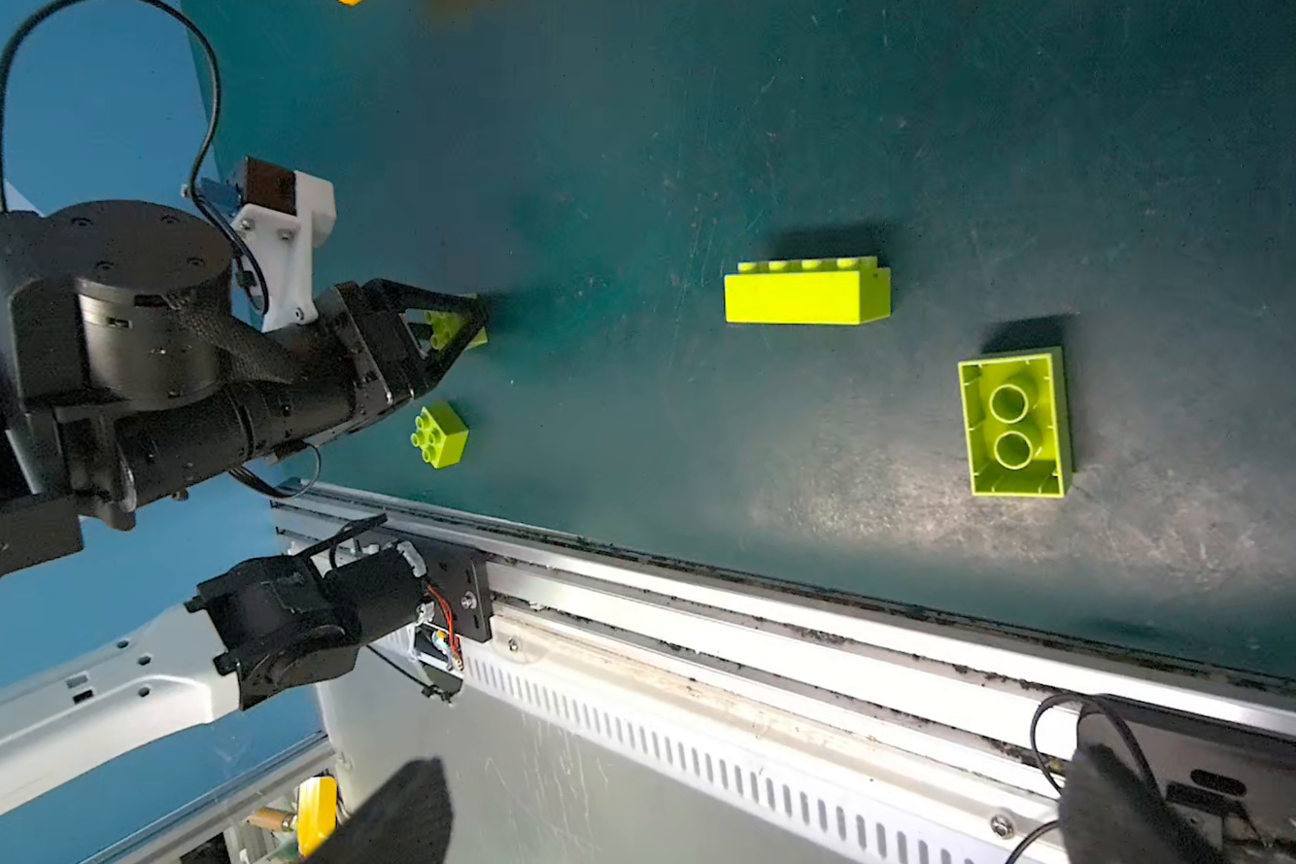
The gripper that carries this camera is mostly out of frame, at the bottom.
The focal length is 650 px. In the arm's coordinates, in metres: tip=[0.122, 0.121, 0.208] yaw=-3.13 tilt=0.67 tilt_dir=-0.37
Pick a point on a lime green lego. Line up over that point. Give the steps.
Lime green lego: at (1014, 384)
Going straight down, the gripper lands at: (1018, 468)
Error right in the picture ~ -0.004 m
Error up in the picture ~ 0.028 m
Picture right, in the arm's axes = (cos(yaw), sin(yaw)) = (cos(-3.13), sin(-3.13)) = (-1.000, -0.012)
Picture up, in the arm's axes = (-sin(yaw), cos(yaw)) = (0.012, -1.000)
Move = error right * picture right + error up * picture up = -0.004 * (-1.000, -0.012) + 0.028 * (0.012, -1.000) = (0.004, -0.028) m
Target = tip + move = (0.122, 0.121) + (0.004, -0.028) = (0.126, 0.093) m
Distance to move = sqrt(0.004**2 + (-0.028)**2) = 0.028 m
Already lined up (within 0.02 m)? 0.028 >= 0.02, so no
